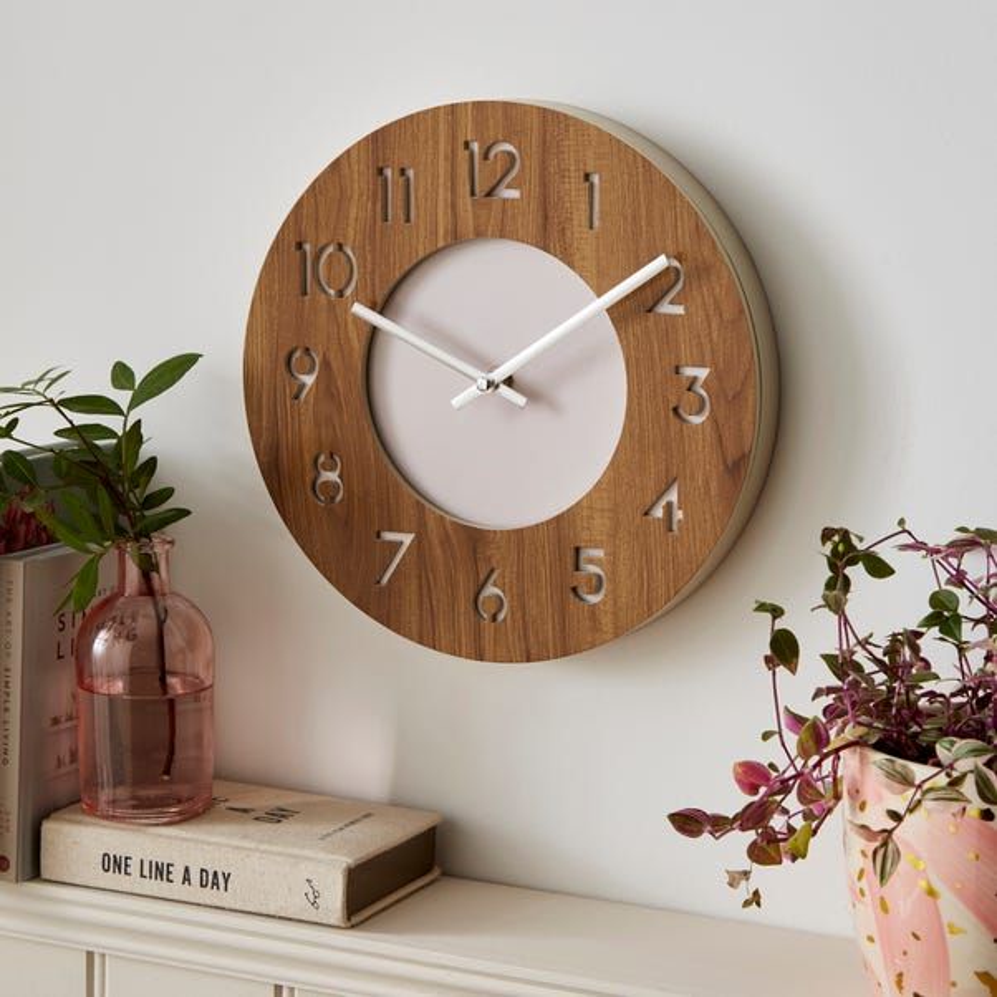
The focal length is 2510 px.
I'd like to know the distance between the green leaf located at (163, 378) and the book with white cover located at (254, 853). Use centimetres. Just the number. 24.1
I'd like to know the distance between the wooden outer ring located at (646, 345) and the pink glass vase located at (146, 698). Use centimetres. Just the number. 30.7
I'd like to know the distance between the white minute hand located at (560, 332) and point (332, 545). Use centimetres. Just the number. 16.5
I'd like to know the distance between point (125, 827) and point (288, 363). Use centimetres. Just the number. 24.1
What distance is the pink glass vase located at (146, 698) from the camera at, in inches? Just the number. 48.8
